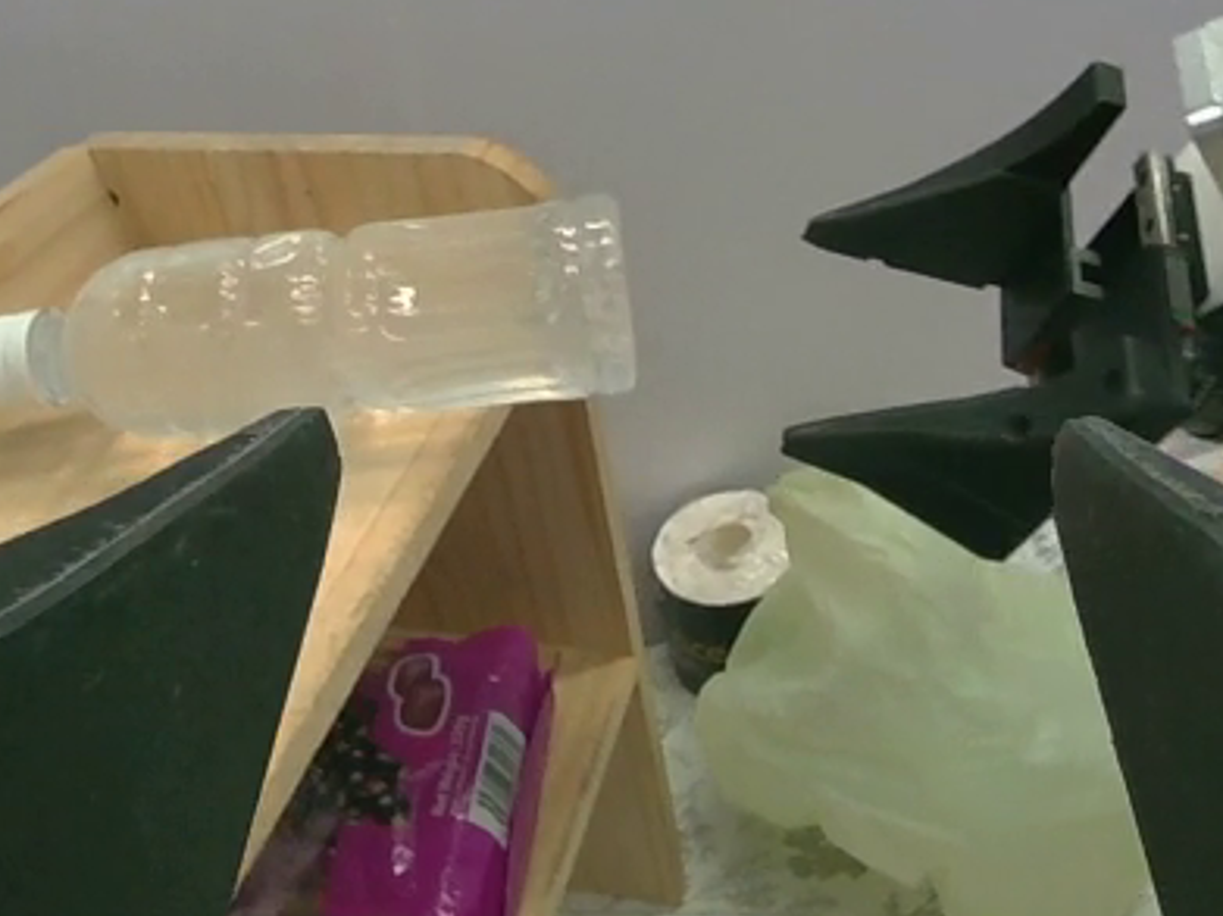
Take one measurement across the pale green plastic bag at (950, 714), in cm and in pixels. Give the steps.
Real span: about 16.0 cm
Endpoints: (882, 871), (1013, 571)
Apparent span = sqrt((1013 - 882)^2 + (871 - 571)^2) = 327 px
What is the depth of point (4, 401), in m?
0.387
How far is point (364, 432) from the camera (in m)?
0.394
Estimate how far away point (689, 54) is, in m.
0.686
